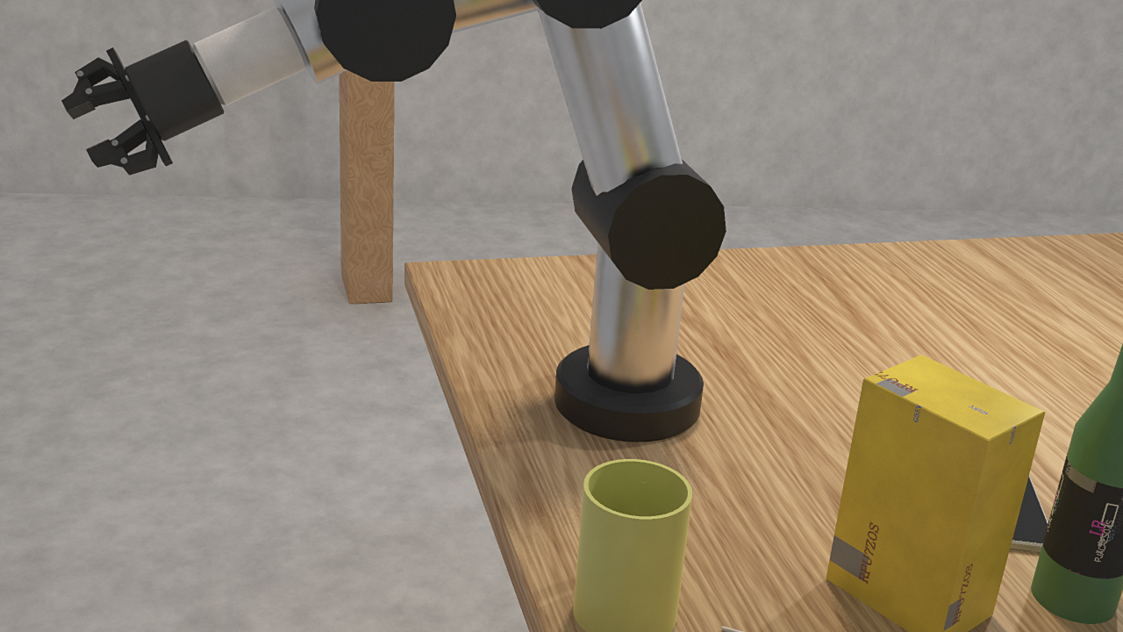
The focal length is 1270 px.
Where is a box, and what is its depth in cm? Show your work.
Pixel: (932, 495)
Opposite edges: (844, 475), (1017, 519)
Apparent span = √((1017 − 844)² + (519 − 475)²) = 179 px
Actual span ≈ 11.8 cm
Depth = focal length × actual span ÷ apparent span = 1270 × 11.8 ÷ 179 = 83.7 cm
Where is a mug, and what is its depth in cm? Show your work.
Pixel: (631, 548)
Opposite edges: (579, 542), (684, 551)
Apparent span = √((684 − 579)² + (551 − 542)²) = 105 px
Actual span ≈ 7.0 cm
Depth = focal length × actual span ÷ apparent span = 1270 × 7.0 ÷ 105 = 84.7 cm
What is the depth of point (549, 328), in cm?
129.7
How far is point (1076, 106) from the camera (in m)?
3.689
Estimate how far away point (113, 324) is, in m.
2.757
